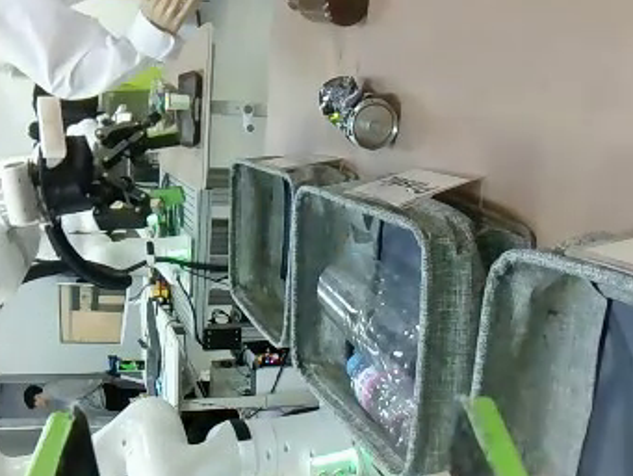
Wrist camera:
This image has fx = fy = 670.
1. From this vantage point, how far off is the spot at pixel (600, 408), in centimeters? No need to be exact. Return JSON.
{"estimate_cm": 42}
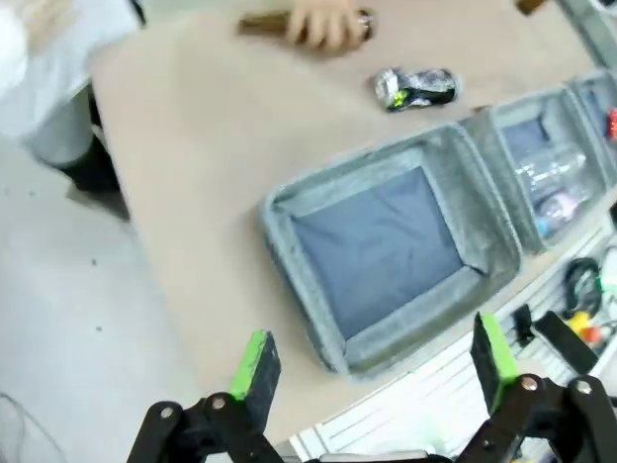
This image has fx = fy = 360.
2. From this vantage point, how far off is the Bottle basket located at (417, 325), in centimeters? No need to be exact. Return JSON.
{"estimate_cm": 44}
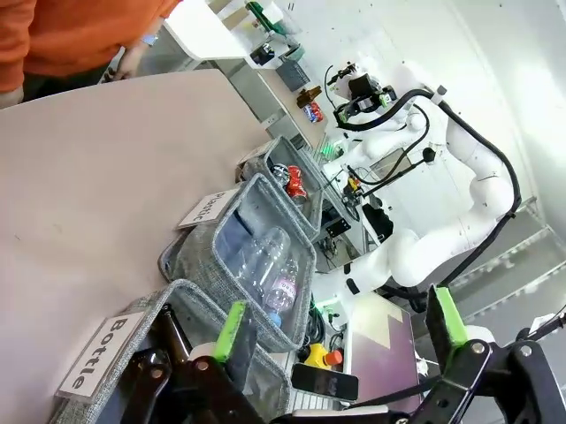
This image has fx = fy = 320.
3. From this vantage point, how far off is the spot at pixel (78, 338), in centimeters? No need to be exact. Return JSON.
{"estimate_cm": 28}
